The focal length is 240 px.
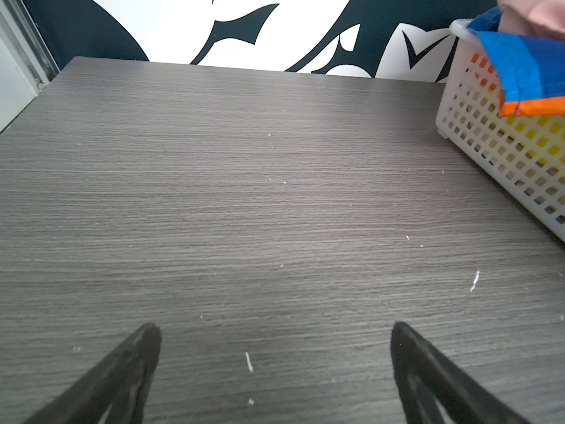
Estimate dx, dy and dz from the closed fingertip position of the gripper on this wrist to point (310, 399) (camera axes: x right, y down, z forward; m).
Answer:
(0.021, 0.052, 0.044)

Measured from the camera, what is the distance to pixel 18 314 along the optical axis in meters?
0.139

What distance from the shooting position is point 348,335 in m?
0.162

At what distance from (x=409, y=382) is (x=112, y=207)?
0.735ft

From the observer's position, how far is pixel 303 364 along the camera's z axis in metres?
0.149

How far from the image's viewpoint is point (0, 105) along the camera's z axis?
10.54 inches

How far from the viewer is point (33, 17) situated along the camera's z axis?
0.301m

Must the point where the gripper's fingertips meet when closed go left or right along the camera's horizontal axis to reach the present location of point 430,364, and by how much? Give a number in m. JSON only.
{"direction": "right", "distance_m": 0.051}

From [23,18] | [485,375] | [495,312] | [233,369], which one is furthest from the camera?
[23,18]

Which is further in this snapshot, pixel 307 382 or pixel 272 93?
pixel 272 93

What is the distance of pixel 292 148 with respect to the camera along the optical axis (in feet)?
0.889

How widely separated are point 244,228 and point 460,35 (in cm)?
28.4

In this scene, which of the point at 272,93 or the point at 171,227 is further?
the point at 272,93

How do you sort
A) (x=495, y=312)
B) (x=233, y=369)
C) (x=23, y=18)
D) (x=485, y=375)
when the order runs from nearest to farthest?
(x=233, y=369)
(x=485, y=375)
(x=495, y=312)
(x=23, y=18)

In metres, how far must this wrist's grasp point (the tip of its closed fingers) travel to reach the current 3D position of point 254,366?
0.063

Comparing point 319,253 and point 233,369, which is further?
point 319,253

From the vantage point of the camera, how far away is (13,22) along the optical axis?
0.923ft

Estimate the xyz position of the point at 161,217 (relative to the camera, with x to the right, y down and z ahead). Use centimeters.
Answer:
(-10.2, 0.4, 19.4)

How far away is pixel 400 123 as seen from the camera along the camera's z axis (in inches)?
13.13

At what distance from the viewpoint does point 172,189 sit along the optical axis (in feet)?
0.697

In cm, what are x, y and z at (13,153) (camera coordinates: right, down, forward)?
(-26.1, -5.3, 21.3)

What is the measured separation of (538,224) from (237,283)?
0.301m

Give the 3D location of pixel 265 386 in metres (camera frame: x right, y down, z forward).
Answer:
(-0.011, 0.094, 0.139)

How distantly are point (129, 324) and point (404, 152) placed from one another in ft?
1.031

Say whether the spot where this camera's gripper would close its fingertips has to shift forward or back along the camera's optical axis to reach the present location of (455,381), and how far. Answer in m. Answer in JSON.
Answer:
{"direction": "back", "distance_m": 0.027}

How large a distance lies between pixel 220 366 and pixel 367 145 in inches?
10.33

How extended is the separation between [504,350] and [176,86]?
42.2cm
